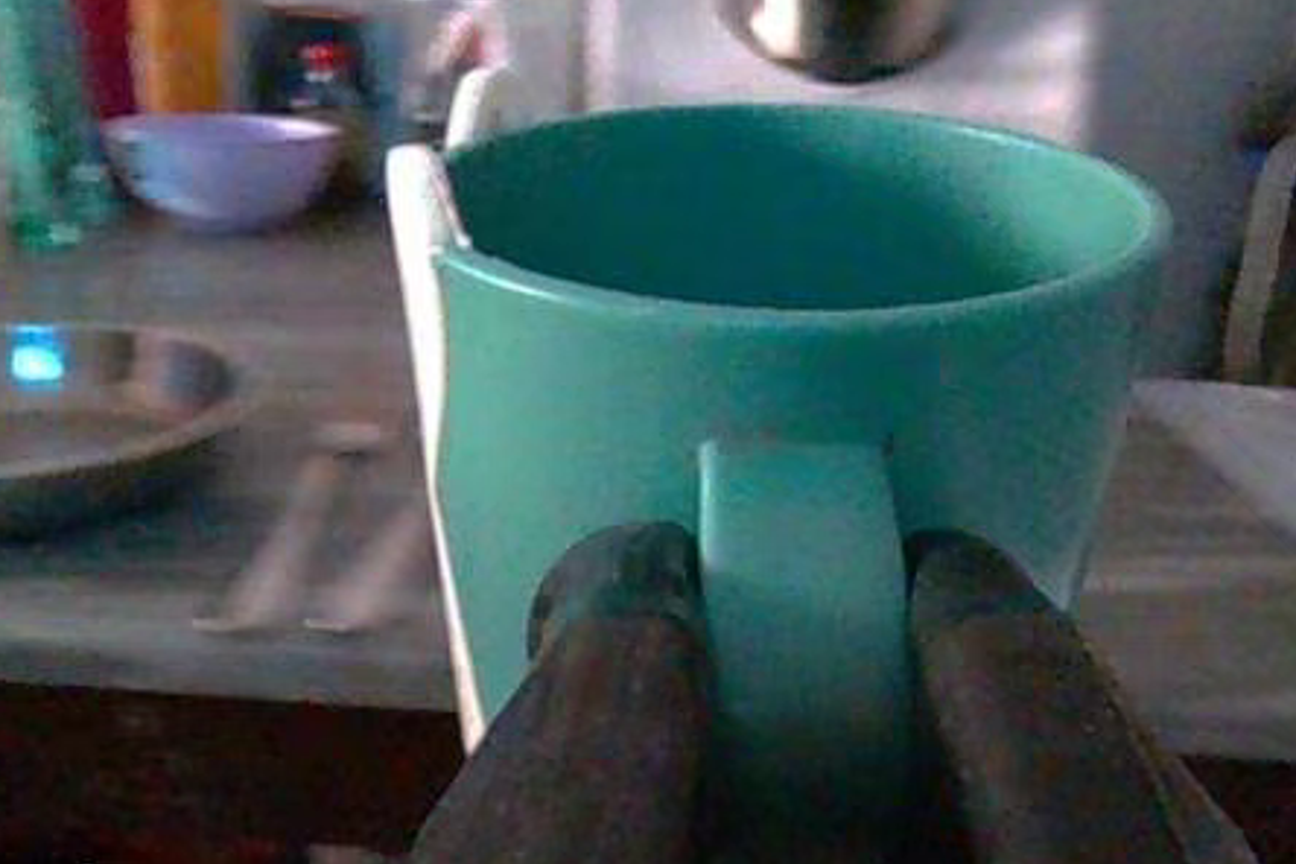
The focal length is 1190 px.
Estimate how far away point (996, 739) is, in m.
0.066
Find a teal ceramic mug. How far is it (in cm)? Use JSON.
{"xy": [798, 334], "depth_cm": 9.0}
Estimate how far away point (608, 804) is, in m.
0.062
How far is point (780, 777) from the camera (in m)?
0.077
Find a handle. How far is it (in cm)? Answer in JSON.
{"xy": [1063, 847], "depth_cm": 6.0}
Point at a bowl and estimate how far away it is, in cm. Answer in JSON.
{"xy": [229, 173], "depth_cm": 75.5}
